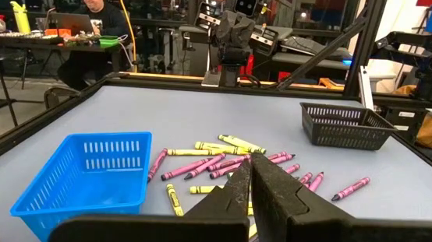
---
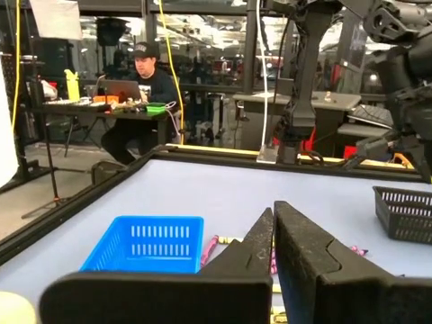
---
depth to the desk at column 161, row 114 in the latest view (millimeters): 1978
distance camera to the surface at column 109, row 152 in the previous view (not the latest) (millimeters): 362
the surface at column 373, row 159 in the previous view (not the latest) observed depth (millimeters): 447
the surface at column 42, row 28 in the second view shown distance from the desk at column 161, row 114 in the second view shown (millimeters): 1144
